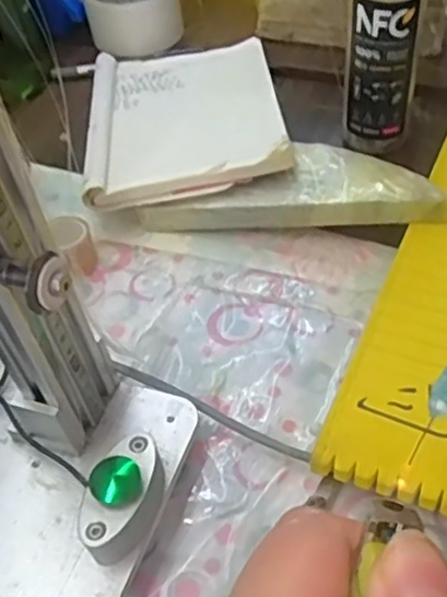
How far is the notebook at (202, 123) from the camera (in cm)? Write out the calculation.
Opposite edges: (85, 152), (294, 152)
Actual span ≈ 16.0 cm
Span in pixels = 294 − 85 = 209 px
Focal length ≈ 670 px
Depth = focal length × actual span / span in pixels = 670 × 16.0 / 209 = 51.3 cm
